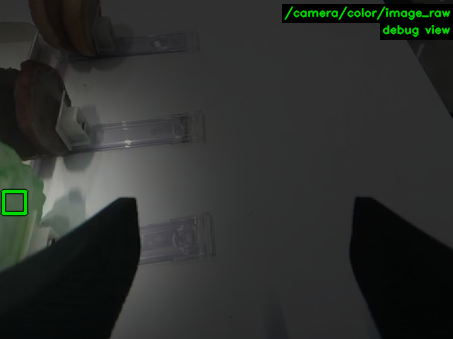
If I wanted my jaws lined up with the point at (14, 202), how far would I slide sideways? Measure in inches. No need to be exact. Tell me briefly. Estimate: 6 inches left.
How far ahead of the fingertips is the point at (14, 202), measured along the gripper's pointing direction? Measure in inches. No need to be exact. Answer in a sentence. The point at (14, 202) is 4 inches ahead.
